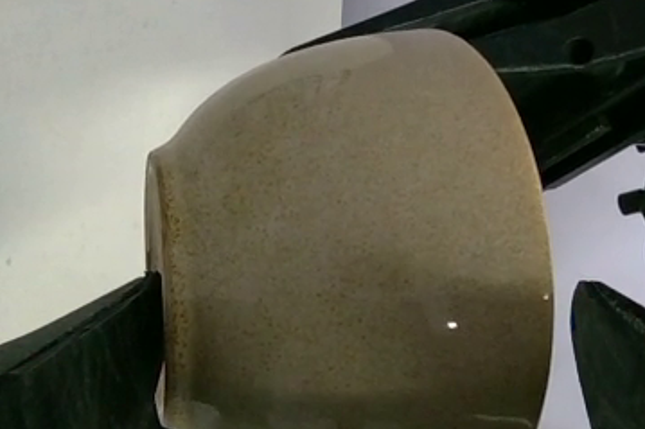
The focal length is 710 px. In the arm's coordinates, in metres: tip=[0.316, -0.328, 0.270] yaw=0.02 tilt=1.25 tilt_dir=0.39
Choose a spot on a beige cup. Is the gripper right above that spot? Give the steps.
Beige cup: at (349, 248)
Where the gripper would land: left of the picture
Error right in the picture ≈ -0.018 m (as if seen from straight overhead; perspective puts the point's pixel right of the landing spot)
Error up in the picture ≈ 0.023 m
Picture right, in the arm's axes = (cos(yaw), sin(yaw)) = (cos(0.02), sin(0.02)) = (1.000, 0.020)
Picture up, in the arm's axes = (-sin(yaw), cos(yaw)) = (-0.020, 1.000)
Move = error right × picture right + error up × picture up = -0.018 × (1.000, 0.020) + 0.023 × (-0.020, 1.000) = (-0.018, 0.023) m
Goal = tip + move = (0.316, -0.328) + (-0.018, 0.023) = (0.298, -0.305) m
Distance to move = √((-0.018)² + 0.023²) = 0.029 m
Lined up (within 0.02 m)? 0.029 ≥ 0.02, so no
